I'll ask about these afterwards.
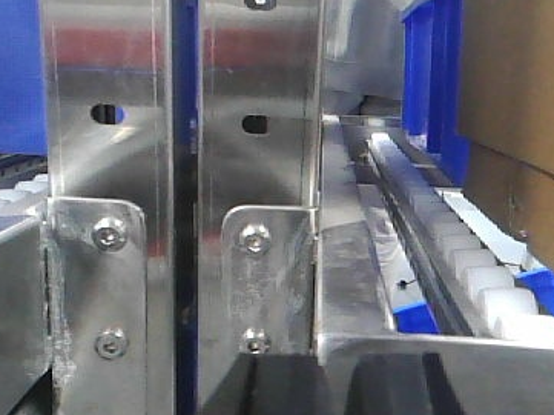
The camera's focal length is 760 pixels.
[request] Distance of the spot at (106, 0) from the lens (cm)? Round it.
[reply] 28 cm
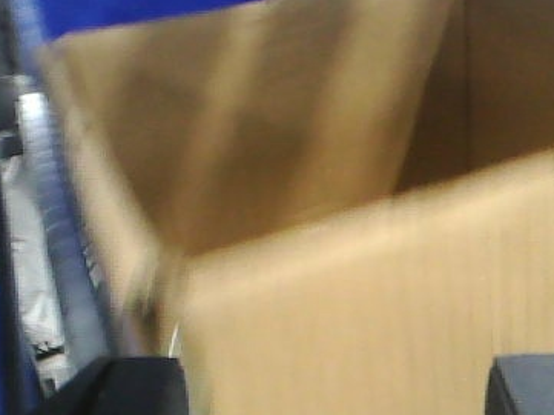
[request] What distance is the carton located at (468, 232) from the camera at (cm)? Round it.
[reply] 23 cm
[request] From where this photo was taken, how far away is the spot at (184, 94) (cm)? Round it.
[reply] 52 cm
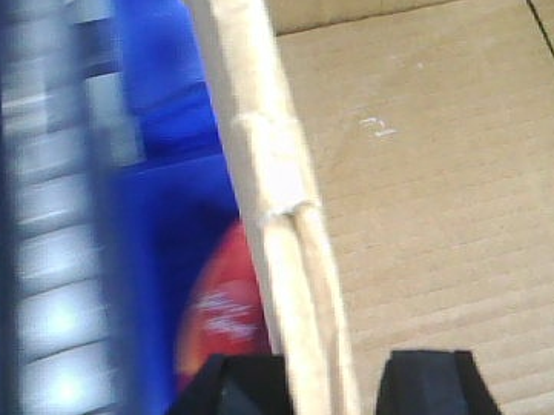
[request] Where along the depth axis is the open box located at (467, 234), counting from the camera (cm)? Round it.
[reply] 31 cm
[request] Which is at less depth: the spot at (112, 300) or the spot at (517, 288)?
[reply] the spot at (517, 288)
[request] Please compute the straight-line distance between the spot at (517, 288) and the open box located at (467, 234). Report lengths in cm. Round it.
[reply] 3 cm
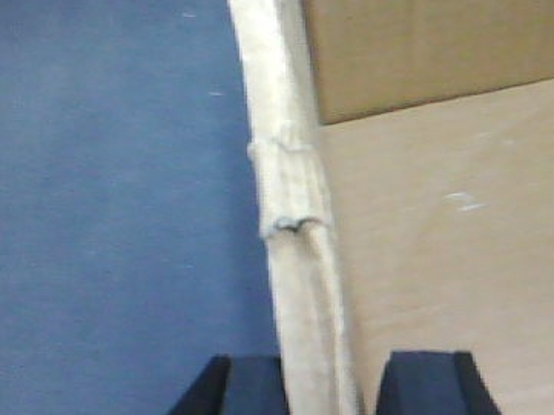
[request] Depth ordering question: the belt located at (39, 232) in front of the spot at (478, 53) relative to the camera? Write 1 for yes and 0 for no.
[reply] 0
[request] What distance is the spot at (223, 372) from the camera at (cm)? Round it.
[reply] 10 cm
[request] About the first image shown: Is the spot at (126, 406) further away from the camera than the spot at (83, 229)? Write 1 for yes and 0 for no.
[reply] 1
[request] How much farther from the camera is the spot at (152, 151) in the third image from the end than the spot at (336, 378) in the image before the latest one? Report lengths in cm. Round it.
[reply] 43 cm
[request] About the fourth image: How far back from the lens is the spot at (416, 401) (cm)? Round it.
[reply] 9 cm
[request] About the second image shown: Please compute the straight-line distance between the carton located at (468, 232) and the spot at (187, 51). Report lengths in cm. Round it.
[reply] 32 cm
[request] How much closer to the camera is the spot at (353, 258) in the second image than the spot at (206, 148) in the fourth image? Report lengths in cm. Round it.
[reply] 32 cm
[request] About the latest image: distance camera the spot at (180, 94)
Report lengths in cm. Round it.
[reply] 62 cm
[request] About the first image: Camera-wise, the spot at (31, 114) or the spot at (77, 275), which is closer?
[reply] the spot at (77, 275)
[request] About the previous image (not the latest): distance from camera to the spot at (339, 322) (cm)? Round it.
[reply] 10 cm
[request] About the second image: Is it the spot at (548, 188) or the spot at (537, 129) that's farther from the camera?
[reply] the spot at (537, 129)
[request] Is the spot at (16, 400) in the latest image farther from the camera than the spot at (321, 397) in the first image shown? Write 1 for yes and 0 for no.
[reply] 1
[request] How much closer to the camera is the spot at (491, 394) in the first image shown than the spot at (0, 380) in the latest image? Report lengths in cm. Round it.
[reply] 34 cm
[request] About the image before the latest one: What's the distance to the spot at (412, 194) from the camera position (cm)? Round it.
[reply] 31 cm
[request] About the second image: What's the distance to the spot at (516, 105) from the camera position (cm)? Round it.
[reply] 55 cm
